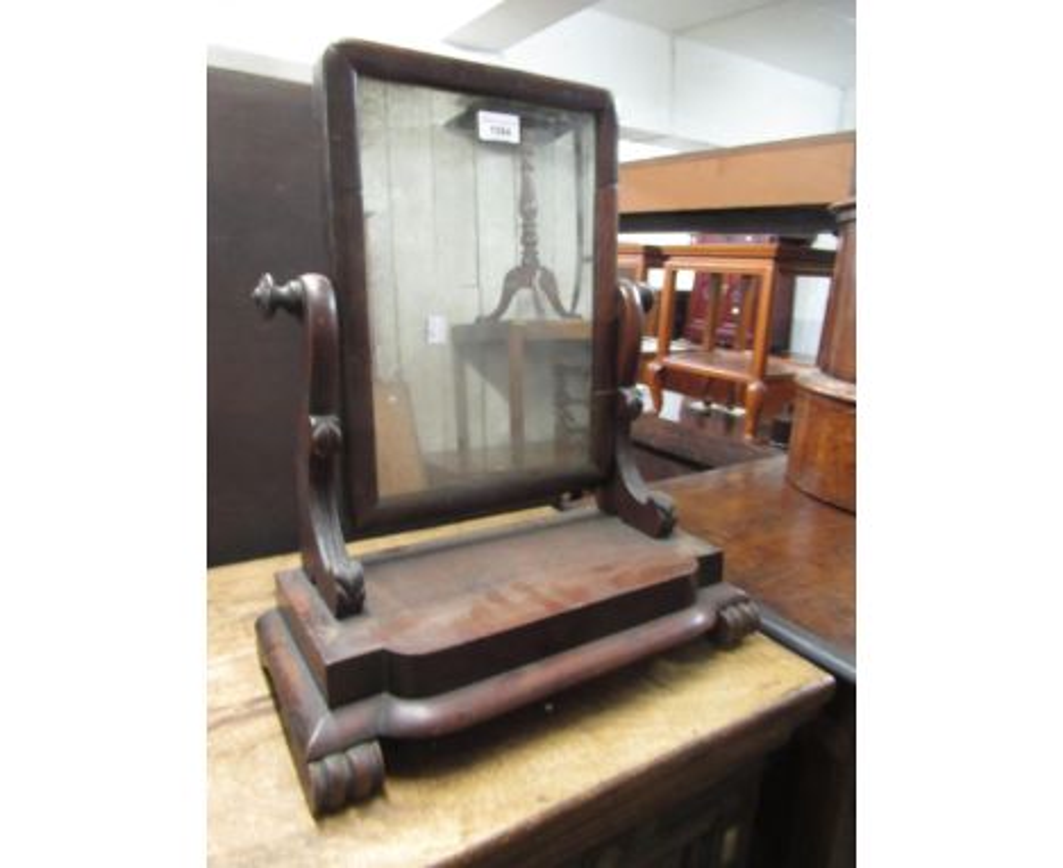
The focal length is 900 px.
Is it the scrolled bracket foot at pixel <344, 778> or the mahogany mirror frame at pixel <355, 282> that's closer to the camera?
scrolled bracket foot

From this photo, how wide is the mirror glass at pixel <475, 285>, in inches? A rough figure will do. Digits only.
9

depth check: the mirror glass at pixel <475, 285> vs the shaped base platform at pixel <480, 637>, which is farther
mirror glass

